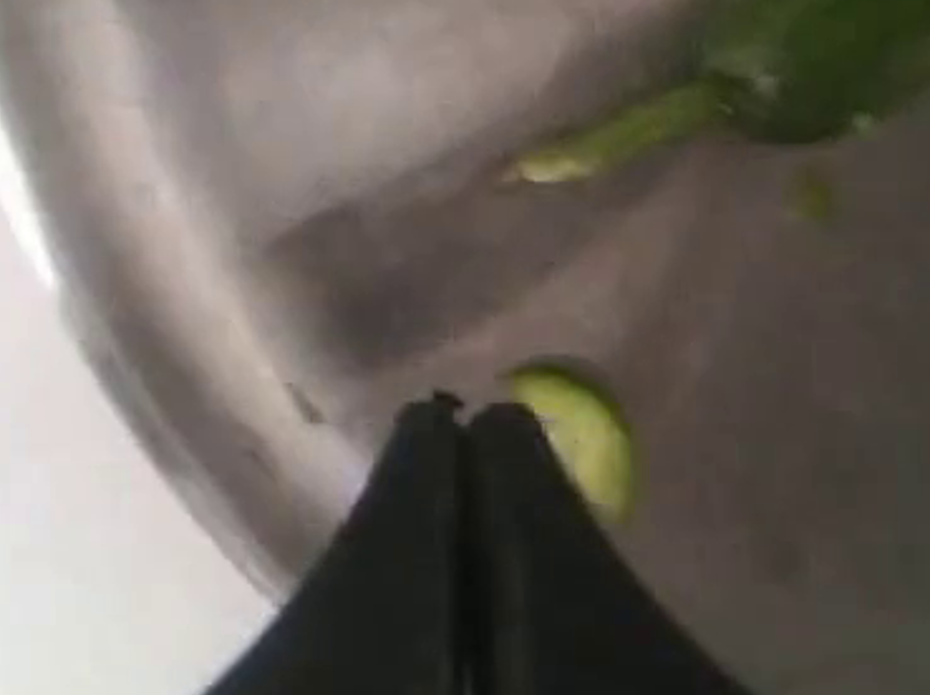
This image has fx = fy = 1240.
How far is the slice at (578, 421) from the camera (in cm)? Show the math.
True span ≈ 2.3 cm
Endpoints: (542, 369), (632, 499)
Apparent span = √((632 - 542)² + (499 - 369)²) = 158 px
Distance from the camera = focal length × true span / apparent span = 1240 × 2.3 / 158 = 18.1 cm
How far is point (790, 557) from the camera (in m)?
0.181
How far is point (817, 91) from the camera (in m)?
0.164
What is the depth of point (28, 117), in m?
0.168
